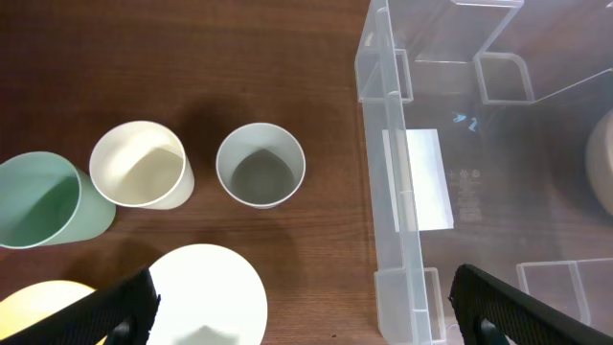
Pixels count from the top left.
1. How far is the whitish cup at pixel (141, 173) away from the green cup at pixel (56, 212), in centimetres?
about 8.9cm
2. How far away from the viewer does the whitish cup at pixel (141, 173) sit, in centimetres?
about 32.5cm
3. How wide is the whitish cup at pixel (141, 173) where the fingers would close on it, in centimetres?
about 8.1cm
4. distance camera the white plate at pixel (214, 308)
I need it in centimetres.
about 31.0cm
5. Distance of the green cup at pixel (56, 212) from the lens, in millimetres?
about 311mm
